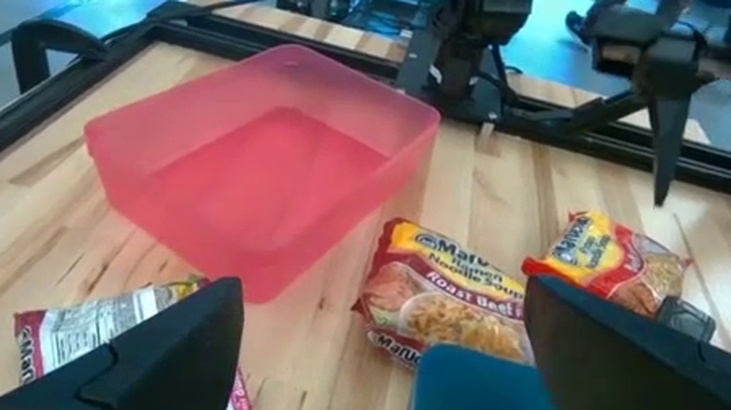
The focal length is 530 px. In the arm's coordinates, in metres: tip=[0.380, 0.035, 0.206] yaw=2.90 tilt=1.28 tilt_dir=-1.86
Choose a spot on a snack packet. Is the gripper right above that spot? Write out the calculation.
Snack packet: pixel (442, 298)
Where the gripper would land: below the image
Error right in the image ≈ 0.077 m
Error up in the image ≈ 0.160 m
Image right, in the arm's axes = (cos(yaw), sin(yaw)) = (cos(2.90), sin(2.90)) = (-0.971, 0.239)
Image up, in the arm's axes = (-sin(yaw), cos(yaw)) = (-0.239, -0.971)
Move = error right * image right + error up * image up = 0.077 * (-0.971, 0.239) + 0.160 * (-0.239, -0.971) = (-0.113, -0.137) m
New position = tip + move = (0.380, 0.035) + (-0.113, -0.137) = (0.267, -0.102) m
Length of the move = sqrt((-0.113)^2 + (-0.137)^2) = 0.178 m
Lined up (within 0.02 m)? 0.178 >= 0.02, so no
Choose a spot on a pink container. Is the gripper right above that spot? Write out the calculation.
Pink container: pixel (253, 160)
Where the gripper would land: below the image
Error right in the image ≈ -0.069 m
Error up in the image ≈ 0.348 m
Image right, in the arm's axes = (cos(yaw), sin(yaw)) = (cos(2.90), sin(2.90)) = (-0.971, 0.239)
Image up, in the arm's axes = (-sin(yaw), cos(yaw)) = (-0.239, -0.971)
Move = error right * image right + error up * image up = -0.069 * (-0.971, 0.239) + 0.348 * (-0.239, -0.971) = (-0.016, -0.354) m
New position = tip + move = (0.380, 0.035) + (-0.016, -0.354) = (0.364, -0.319) m
Length of the move = sqrt((-0.016)^2 + (-0.354)^2) = 0.354 m
Lined up (within 0.02 m)? 0.354 >= 0.02, so no
